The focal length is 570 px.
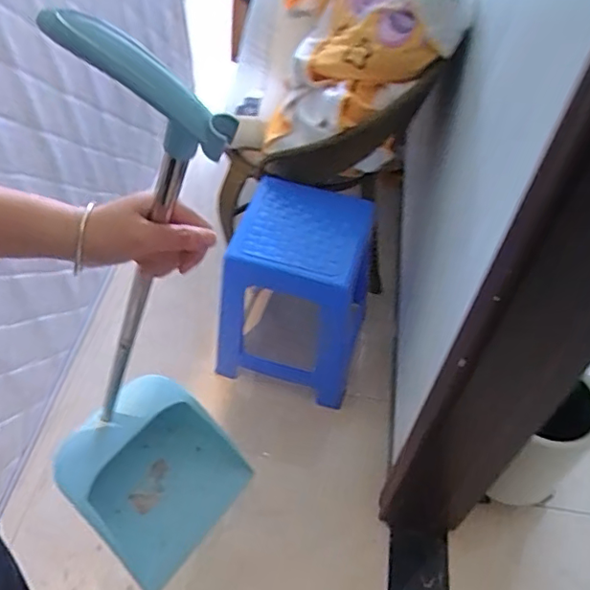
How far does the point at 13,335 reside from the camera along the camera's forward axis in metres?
1.257

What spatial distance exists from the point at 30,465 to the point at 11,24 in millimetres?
1027

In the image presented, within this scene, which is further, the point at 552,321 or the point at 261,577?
the point at 261,577

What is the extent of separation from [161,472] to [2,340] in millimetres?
482

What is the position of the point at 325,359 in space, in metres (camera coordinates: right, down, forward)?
(0.080, 0.171, 1.510)

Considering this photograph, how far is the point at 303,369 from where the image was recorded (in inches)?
58.24

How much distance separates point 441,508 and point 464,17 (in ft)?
3.602

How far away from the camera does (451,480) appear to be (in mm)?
1166

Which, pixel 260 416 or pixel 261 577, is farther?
pixel 260 416

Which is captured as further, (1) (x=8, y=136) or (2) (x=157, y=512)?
(1) (x=8, y=136)

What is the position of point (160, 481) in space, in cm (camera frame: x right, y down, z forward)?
(-23.7, 32.9, 100.6)

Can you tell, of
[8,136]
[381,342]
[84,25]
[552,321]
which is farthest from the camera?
[381,342]

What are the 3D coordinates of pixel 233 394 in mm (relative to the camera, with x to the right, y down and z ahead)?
(-177, 284, 1634)

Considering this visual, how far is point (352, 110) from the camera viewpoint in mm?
1235

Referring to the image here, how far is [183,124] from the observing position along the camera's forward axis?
358 millimetres

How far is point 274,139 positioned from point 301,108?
9.5 centimetres

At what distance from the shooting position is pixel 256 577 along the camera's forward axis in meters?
1.250

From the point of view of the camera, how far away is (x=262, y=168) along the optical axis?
144.3 centimetres

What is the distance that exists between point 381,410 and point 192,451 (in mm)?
724

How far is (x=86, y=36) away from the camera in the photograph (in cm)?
34.4

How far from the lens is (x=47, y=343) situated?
1417 mm

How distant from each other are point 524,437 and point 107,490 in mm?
724

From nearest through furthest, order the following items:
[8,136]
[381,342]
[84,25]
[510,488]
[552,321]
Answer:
[84,25] → [552,321] → [8,136] → [510,488] → [381,342]
